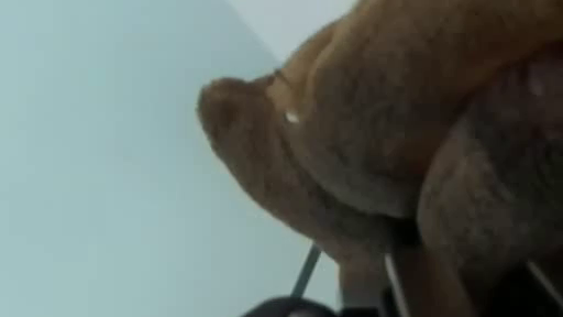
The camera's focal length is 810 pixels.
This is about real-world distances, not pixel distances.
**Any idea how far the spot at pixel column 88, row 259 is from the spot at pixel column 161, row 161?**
About 11.4 centimetres

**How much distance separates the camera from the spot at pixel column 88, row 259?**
About 74.5 centimetres

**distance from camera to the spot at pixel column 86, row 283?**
About 73.6 centimetres

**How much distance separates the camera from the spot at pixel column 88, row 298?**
About 73.0 centimetres

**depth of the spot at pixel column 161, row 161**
About 78.0 centimetres

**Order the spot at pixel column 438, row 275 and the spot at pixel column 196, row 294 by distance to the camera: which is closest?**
The spot at pixel column 438, row 275

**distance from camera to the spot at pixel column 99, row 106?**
About 80.7 centimetres

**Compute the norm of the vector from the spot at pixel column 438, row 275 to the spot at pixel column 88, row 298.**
About 64.5 centimetres

